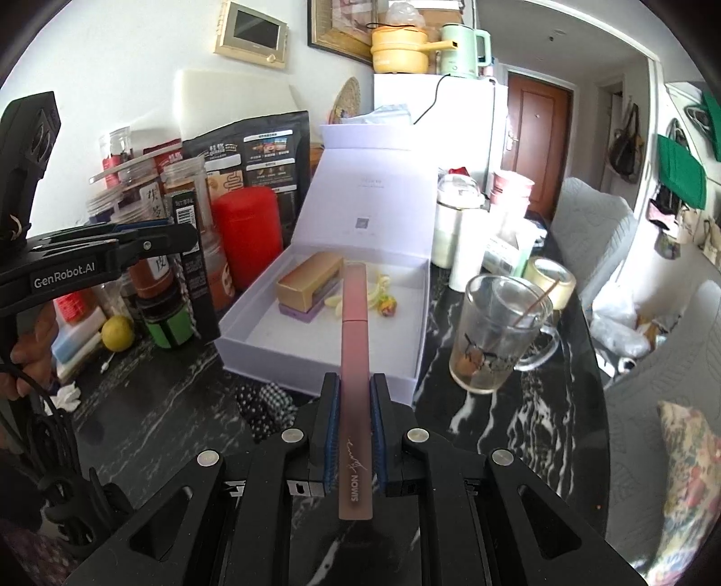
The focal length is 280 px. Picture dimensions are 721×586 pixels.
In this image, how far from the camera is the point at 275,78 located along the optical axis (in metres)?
0.513

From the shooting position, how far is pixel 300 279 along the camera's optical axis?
0.353 metres

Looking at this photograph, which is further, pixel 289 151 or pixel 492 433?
pixel 289 151

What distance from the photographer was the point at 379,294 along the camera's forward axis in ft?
1.256

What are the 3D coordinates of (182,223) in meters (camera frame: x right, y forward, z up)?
(-0.107, 0.143, 0.052)

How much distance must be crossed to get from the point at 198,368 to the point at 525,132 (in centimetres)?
396.8

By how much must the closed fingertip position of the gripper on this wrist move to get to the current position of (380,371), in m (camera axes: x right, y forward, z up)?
(0.028, 0.176, -0.035)

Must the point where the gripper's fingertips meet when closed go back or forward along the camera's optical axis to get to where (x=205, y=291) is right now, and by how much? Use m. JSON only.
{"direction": "forward", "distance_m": 0.049}

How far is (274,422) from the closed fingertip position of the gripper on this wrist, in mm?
153

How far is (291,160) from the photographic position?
419mm

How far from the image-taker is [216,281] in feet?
1.142

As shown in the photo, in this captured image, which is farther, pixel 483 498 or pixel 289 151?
pixel 289 151

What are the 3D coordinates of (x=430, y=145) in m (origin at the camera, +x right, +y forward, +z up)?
(0.136, 0.427, 0.292)

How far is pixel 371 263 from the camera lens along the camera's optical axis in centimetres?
41.8

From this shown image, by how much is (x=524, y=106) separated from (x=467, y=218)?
365.6 centimetres

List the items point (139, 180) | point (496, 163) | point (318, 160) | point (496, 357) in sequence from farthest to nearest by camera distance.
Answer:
point (496, 163) → point (318, 160) → point (139, 180) → point (496, 357)

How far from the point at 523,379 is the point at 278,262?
0.374 meters

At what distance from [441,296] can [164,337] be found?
0.410 m

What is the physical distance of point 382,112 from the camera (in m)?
0.534

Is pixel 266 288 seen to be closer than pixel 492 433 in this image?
No

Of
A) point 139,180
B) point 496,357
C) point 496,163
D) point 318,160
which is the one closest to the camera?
point 496,357

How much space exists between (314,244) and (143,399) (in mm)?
336

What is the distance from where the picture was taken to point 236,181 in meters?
0.417

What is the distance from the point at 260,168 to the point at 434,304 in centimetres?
36.6

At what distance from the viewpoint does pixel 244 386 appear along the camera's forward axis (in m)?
0.263

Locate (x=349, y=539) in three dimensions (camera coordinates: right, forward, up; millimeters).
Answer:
(-4, 166, -186)

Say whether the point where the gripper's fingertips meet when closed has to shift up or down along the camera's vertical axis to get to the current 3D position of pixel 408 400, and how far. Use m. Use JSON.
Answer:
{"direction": "down", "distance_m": 0.052}
